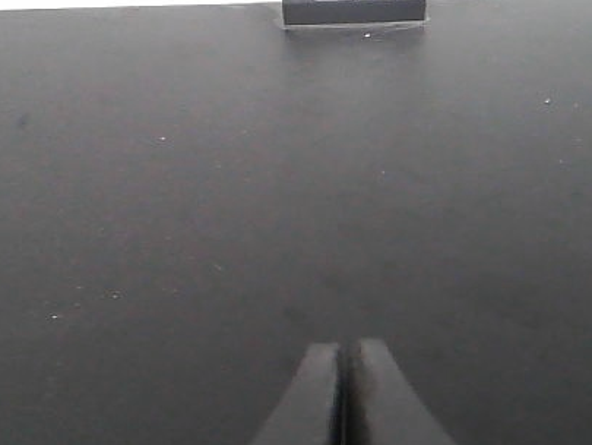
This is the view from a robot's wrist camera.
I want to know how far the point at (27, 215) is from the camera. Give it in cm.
44.4 cm.
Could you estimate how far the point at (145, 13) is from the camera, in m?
0.790 m.
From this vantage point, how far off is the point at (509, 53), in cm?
64.4 cm.
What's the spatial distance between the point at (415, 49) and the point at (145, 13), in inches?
12.1 in.
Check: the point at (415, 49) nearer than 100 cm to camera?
Yes.
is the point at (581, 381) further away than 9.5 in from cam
Yes.
